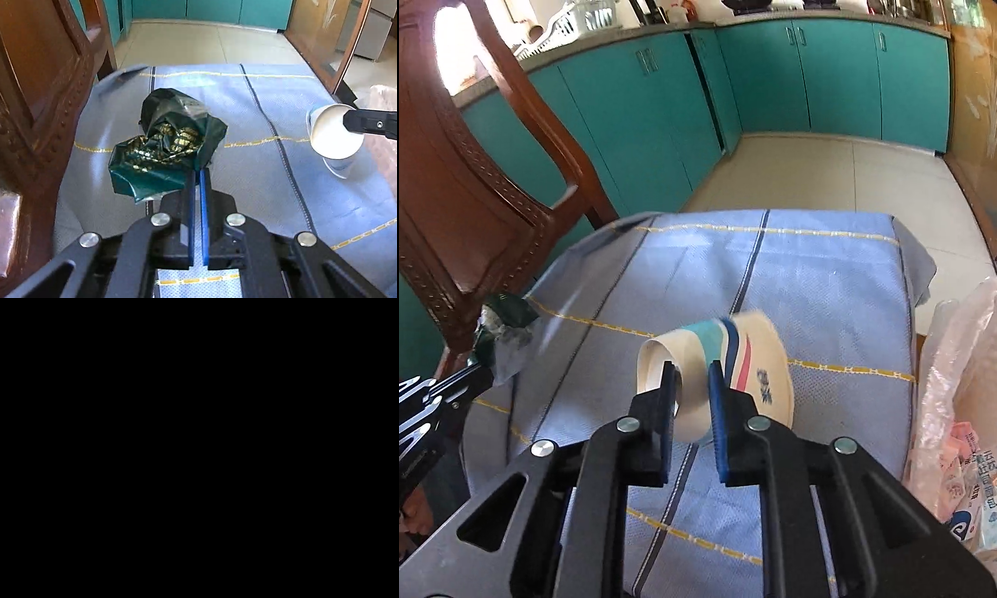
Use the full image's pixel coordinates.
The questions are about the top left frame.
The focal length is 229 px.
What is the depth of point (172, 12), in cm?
160.6
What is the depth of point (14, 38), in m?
0.119
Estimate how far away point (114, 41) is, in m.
1.241
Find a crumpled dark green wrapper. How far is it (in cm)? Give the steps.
Pixel: (164, 151)
Edges: (134, 199), (196, 100)
Apparent span = √((196 − 134)² + (199 − 100)²) = 117 px
Physical span ≈ 6.9 cm
Depth = focal length × physical span / apparent span = 229 × 6.9 / 117 = 13.5 cm
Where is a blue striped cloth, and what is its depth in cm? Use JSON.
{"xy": [242, 177], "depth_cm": 24.6}
